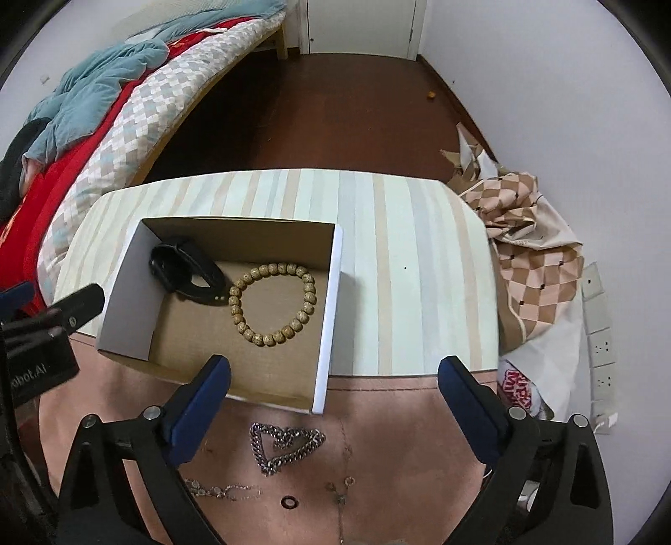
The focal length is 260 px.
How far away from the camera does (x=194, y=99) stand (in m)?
0.479

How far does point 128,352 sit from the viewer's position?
0.541 ft

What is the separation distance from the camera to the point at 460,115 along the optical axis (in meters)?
1.041

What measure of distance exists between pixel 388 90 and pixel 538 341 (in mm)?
1430

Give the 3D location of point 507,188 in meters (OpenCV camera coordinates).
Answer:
(0.397, -0.222, 0.467)

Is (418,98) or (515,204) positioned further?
(418,98)

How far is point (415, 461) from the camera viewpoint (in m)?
0.169

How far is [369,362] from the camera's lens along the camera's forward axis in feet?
0.659

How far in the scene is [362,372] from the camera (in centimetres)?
19.8

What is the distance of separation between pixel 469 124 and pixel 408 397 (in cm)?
133.8

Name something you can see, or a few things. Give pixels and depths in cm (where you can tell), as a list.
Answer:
- fine necklace (342,486)
- black wristband (185,273): 21.5 cm
- small dark ring (288,502)
- striped table (399,260): 23.4 cm
- open cardboard box (327,310): 14.5 cm
- thin silver bracelet (222,491)

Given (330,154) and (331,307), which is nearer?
(331,307)

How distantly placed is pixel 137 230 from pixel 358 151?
0.924 metres

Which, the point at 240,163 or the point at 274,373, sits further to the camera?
the point at 240,163

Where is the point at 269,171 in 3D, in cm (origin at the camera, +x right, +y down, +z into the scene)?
(-7.6, -13.3, 27.7)

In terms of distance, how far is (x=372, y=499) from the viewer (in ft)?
0.511

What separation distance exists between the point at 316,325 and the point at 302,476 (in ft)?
0.424

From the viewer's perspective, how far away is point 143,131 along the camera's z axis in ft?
1.168
